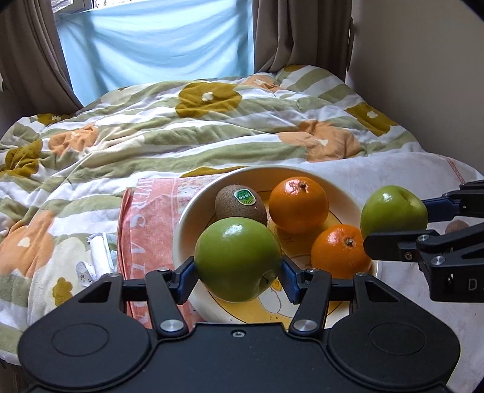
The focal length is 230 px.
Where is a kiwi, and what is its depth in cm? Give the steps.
Pixel: (229, 205)
Endpoints: (215, 200), (264, 206)
Size in pixels = √((264 - 215)² + (206 - 200)²) = 49 px
Real size ≈ 4.9 cm
Distance = focal length × real size / size in pixels = 230 × 4.9 / 49 = 23.0 cm
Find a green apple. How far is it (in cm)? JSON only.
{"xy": [237, 254], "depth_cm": 11.6}
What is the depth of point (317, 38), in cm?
95.6
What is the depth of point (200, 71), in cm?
120.6
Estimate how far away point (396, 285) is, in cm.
19.4
